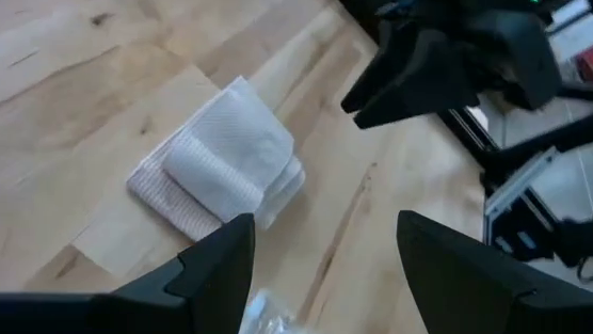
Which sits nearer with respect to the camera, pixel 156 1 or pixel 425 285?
pixel 425 285

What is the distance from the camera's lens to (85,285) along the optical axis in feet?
0.656

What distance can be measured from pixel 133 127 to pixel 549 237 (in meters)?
0.743

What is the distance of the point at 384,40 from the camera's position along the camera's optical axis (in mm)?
280

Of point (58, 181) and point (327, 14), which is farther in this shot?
point (327, 14)

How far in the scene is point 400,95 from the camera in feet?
0.774

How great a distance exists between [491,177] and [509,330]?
0.635 m

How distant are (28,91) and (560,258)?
0.864m

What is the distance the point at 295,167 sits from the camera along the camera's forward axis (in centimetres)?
28.5

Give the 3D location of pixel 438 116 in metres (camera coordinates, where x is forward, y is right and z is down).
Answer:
(0.607, 0.249, -0.088)

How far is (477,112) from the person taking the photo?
2.259 ft

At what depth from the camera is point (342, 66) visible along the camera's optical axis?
47.5 centimetres

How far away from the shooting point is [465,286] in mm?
72

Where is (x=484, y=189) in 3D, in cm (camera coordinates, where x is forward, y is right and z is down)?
(59.9, 32.5, 3.9)

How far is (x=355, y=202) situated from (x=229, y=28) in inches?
9.09

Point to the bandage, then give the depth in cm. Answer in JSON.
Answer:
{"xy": [219, 165], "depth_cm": 24.4}

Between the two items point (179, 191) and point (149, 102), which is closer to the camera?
point (179, 191)

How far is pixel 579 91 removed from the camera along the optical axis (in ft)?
1.660
